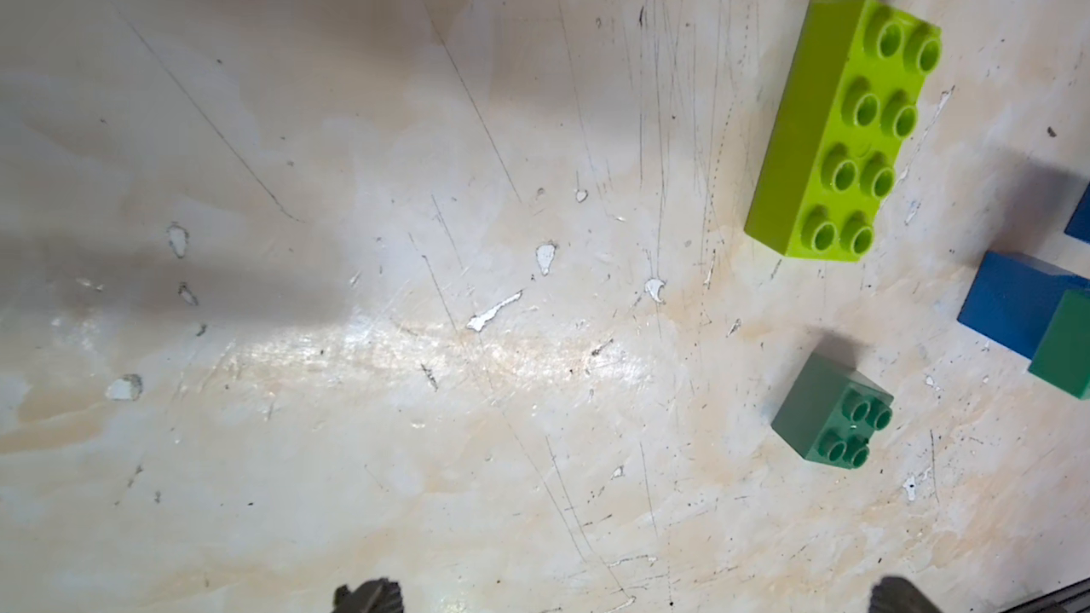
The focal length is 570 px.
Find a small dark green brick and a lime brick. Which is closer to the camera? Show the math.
Small dark green brick: at (834, 409), depth: about 20.0 cm
Lime brick: at (868, 54), depth: about 14.2 cm
Depths: 14.2 < 20.0
Closer to the camera: lime brick
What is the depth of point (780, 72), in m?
0.16
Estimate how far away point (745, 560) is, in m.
0.25
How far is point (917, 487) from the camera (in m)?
0.30
